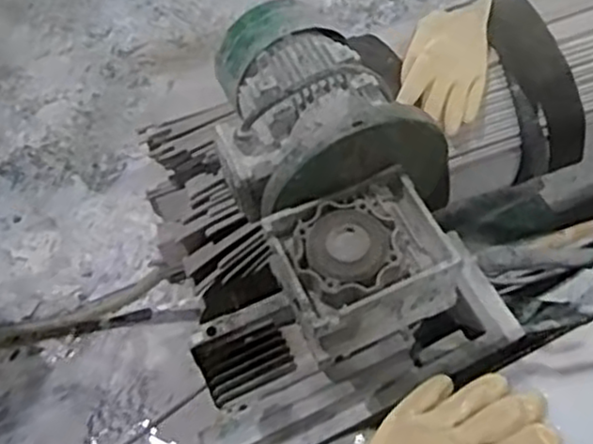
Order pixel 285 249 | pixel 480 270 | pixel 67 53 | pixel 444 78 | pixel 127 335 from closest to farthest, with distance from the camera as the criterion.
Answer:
1. pixel 285 249
2. pixel 480 270
3. pixel 444 78
4. pixel 127 335
5. pixel 67 53

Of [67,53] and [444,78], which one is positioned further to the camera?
[67,53]

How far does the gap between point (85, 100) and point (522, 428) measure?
4.994 ft

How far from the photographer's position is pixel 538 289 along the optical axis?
0.964 metres

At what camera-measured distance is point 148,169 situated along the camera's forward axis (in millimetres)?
1715

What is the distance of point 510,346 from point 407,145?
213 mm

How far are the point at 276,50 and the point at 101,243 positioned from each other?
0.981 m

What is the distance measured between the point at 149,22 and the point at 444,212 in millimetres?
1294

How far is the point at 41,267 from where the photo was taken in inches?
63.83

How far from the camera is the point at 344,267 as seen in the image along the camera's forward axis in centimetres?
64.0

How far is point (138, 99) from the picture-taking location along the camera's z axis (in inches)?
73.46

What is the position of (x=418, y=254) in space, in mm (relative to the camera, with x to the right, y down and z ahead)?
(110, 28, 656)

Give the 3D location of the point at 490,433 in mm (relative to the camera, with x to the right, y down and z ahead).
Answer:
(155, 166, 596)

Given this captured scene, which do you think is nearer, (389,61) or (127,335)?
(389,61)

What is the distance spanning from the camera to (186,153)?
98.5 centimetres

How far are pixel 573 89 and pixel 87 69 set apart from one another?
1.354 metres

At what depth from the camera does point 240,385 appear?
0.756m

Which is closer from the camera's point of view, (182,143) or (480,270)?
(480,270)

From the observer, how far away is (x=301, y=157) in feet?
2.166

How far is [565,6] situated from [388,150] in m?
0.425

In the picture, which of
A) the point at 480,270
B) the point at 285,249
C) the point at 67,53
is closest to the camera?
the point at 285,249

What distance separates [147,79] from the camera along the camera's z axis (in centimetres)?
190.6

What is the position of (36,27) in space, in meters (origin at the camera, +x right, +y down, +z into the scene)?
(-0.698, -0.530, 2.014)
